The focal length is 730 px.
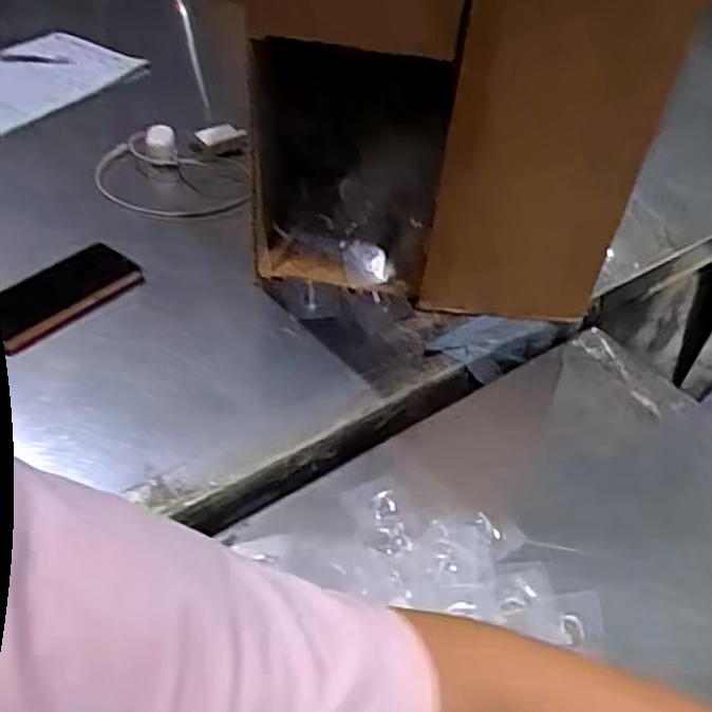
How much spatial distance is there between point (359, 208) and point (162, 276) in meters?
0.227

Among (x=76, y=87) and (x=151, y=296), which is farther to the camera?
(x=76, y=87)

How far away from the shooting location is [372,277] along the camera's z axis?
829 millimetres

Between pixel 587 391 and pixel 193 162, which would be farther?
pixel 193 162

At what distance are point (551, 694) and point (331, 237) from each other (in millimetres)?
589

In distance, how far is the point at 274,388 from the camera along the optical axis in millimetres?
703

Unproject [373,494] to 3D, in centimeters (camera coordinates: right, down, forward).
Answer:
(1.5, 12.2, 64.5)

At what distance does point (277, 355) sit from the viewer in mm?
738

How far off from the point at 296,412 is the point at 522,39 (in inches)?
18.44

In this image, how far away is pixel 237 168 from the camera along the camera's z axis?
3.112 feet

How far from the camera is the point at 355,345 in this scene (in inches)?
29.33

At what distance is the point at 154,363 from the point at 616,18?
0.586 meters

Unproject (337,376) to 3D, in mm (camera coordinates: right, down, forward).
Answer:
(-18, 20, 713)

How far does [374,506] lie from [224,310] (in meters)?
0.271

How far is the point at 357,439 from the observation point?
2.265ft

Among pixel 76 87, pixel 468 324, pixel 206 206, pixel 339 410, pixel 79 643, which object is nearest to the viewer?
pixel 79 643

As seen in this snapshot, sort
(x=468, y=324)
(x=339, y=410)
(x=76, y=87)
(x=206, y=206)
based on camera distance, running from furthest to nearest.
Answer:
(x=76, y=87) > (x=206, y=206) > (x=468, y=324) > (x=339, y=410)

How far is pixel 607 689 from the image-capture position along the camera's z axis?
30.5 cm

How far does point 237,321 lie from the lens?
0.763 m

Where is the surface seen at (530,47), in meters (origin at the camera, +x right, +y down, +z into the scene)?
(0.187, -0.331, 0.787)

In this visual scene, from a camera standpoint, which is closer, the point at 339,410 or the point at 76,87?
the point at 339,410

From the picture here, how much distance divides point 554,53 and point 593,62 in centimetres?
4.5

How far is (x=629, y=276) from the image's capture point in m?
0.862
